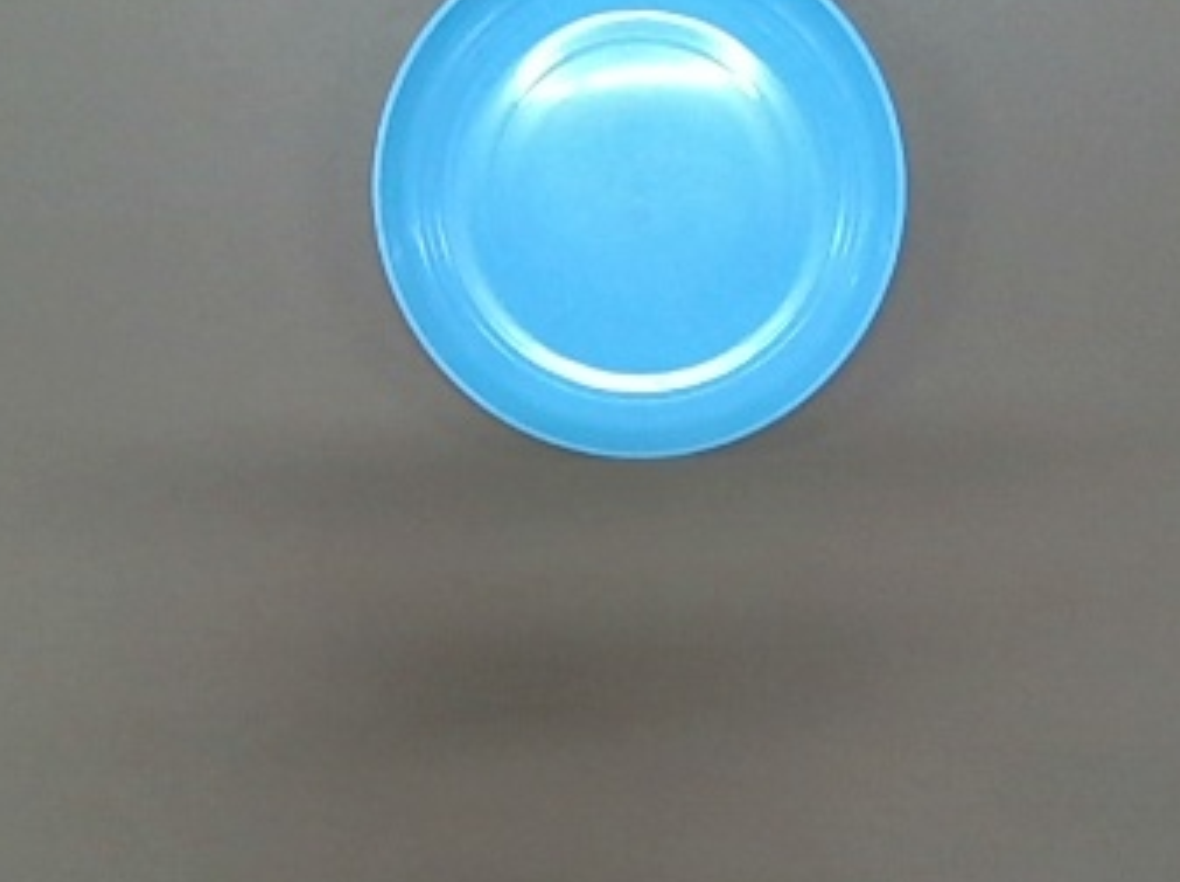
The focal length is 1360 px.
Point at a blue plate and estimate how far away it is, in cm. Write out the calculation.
Location: (639, 141)
Edge pixels: (376, 189), (905, 189)
Span in the image = 905 − 376 = 529 px
True span ≈ 19.6 cm
Distance = focal length × true span ÷ span in the image = 1360 × 19.6 ÷ 529 = 50.4 cm
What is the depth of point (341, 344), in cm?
54.0
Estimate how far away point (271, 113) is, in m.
0.520
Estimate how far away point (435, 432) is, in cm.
54.8
